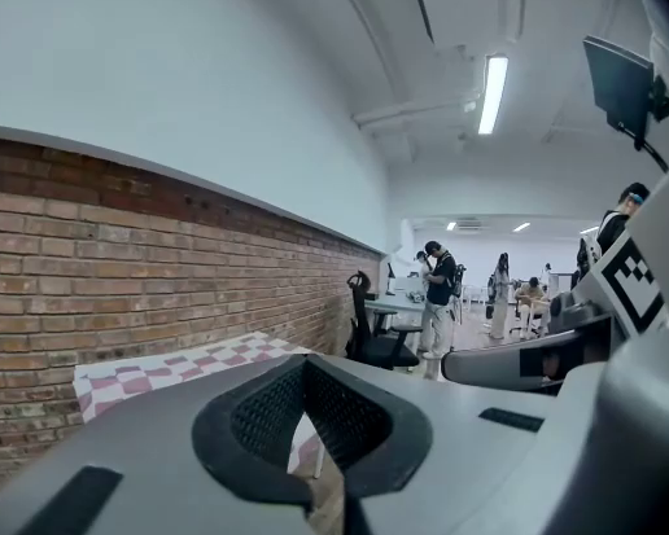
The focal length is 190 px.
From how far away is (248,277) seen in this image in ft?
3.06

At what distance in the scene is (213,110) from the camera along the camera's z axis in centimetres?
53.2

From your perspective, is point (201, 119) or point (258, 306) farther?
point (258, 306)

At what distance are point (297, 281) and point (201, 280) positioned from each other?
0.69 metres

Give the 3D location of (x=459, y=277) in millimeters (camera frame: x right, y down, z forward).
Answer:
(1587, 141, 2339)

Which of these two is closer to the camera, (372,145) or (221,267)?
(221,267)

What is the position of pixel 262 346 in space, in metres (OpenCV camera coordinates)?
(-0.317, 0.364, 0.817)

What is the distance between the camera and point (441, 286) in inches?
93.43

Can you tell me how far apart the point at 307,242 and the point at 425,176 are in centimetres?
286.2

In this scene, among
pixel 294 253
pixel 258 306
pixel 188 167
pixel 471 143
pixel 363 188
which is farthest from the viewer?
pixel 471 143

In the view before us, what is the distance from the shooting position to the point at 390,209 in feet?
11.10

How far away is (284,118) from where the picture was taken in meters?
0.90

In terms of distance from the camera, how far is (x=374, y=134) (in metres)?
2.54

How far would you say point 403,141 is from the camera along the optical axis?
2.67 meters

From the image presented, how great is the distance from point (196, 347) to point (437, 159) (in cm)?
405.2

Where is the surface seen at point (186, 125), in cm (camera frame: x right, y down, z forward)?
(-49.1, -49.2, 45.3)

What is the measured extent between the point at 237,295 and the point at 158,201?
0.55 meters

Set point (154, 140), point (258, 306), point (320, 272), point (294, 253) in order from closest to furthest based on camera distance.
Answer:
1. point (154, 140)
2. point (258, 306)
3. point (294, 253)
4. point (320, 272)

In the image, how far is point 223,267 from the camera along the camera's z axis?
2.614 feet

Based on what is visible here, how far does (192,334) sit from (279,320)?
55.6 centimetres

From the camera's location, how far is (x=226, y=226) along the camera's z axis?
2.611 ft

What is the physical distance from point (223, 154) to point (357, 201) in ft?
4.89

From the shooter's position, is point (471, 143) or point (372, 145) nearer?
point (372, 145)
